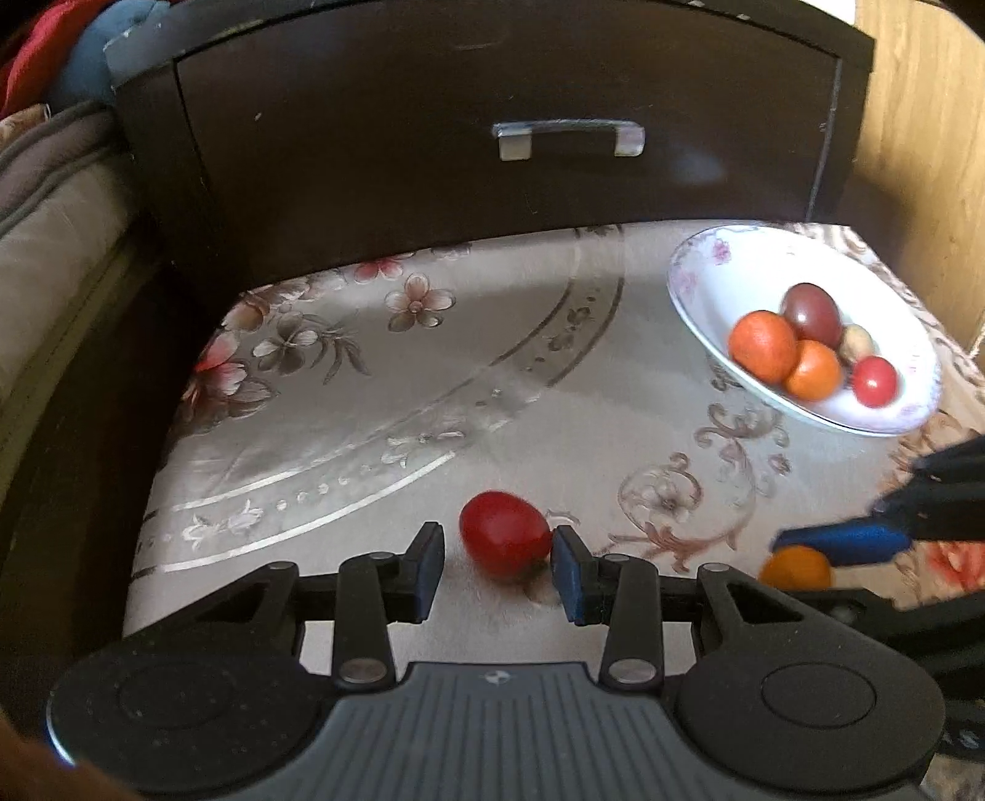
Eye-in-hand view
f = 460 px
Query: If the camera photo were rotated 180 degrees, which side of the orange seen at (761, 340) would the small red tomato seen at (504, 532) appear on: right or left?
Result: Right.
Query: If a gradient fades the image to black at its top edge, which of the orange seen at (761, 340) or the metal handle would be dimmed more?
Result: The metal handle.
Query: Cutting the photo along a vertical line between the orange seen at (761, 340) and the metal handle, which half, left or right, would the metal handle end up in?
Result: Left.
